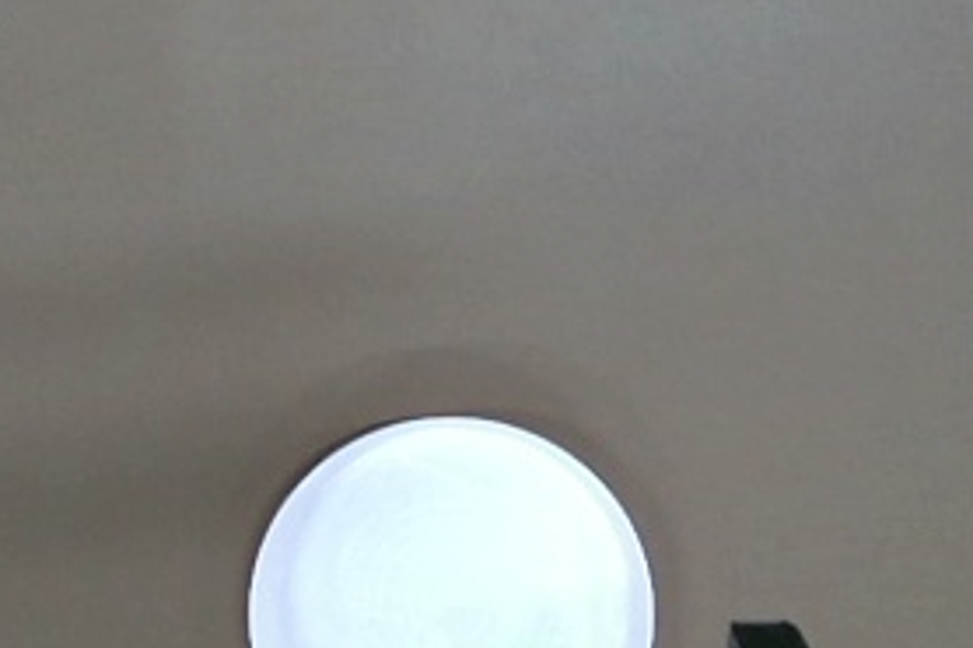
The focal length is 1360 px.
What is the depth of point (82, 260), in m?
0.626
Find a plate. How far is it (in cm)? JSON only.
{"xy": [453, 558], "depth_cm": 62.2}
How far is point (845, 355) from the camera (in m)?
0.625
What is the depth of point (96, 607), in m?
0.633
